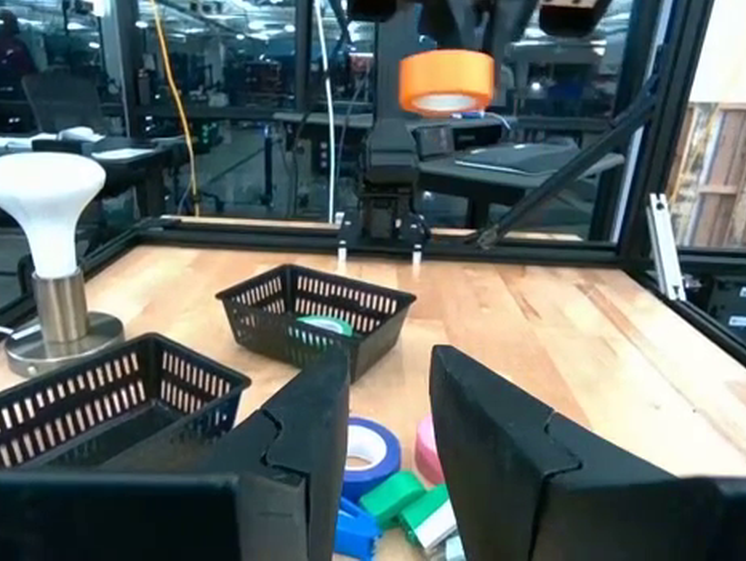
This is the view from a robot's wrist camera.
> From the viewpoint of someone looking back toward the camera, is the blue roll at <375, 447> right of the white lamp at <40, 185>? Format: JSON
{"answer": "no"}
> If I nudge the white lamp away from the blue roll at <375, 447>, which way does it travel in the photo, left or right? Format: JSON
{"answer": "left"}
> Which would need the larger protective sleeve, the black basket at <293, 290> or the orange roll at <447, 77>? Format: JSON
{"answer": "the black basket"}
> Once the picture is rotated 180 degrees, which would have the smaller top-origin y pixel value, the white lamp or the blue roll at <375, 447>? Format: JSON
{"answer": "the blue roll"}
